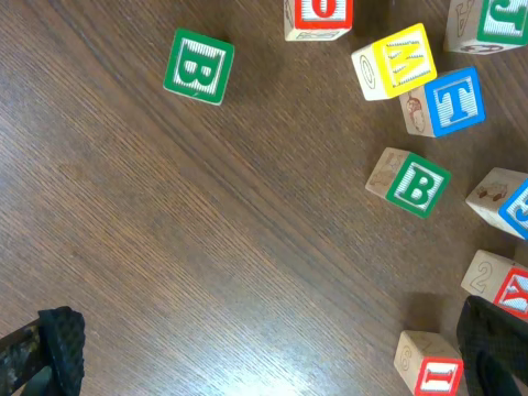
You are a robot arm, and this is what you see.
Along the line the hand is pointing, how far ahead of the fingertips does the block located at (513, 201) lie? 119 millimeters
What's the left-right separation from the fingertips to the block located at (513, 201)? right by 152 millimeters
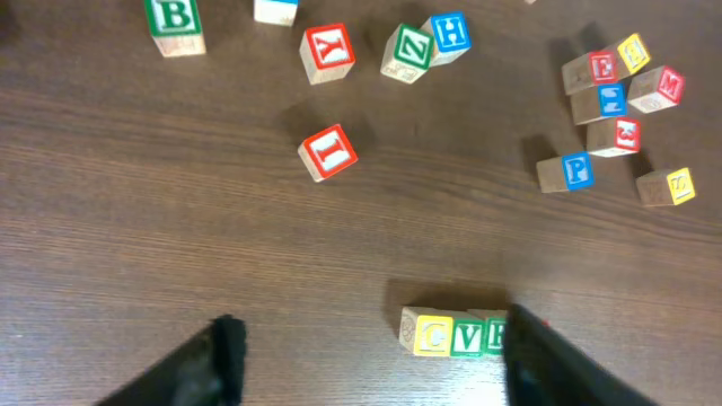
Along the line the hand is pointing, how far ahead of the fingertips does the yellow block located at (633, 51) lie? 308 millimeters
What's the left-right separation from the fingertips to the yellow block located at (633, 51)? right by 262 millimeters
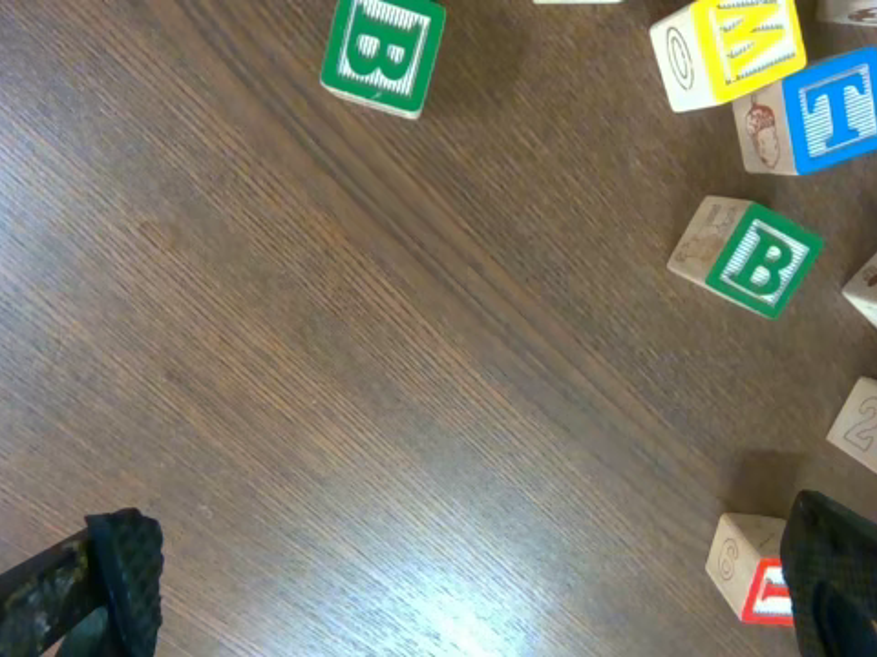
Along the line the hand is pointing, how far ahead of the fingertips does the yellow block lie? 123 millimeters
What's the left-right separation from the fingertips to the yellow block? right by 87 millimeters
